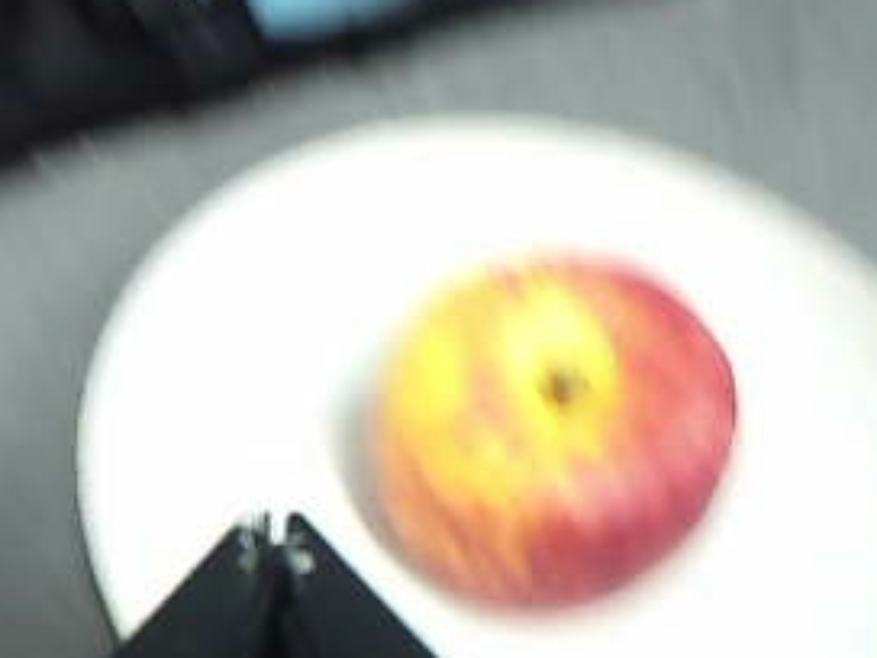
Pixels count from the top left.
Tell me the width of the apple in the real world. -> about 7.2 centimeters
Work out how far the apple is from the camera's viewpoint. -> about 27.6 centimeters
How far does the plate located at [827, 620] sit from the apple located at [552, 424]? -> about 8.6 centimeters
